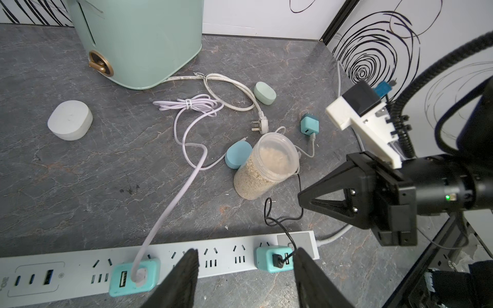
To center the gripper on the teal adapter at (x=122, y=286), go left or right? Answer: left
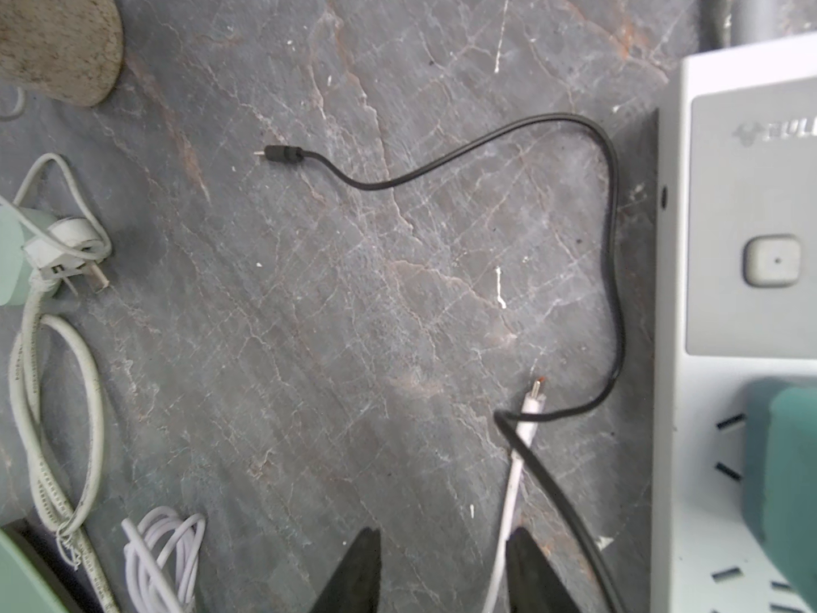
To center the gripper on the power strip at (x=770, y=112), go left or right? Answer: right
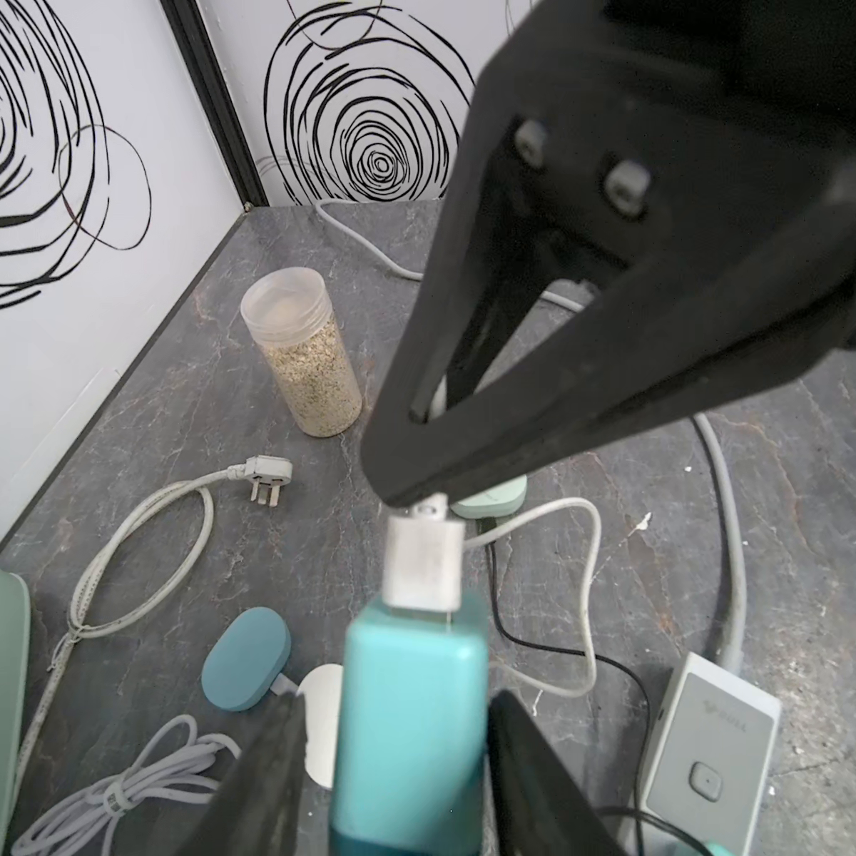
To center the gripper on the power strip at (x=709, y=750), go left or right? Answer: right
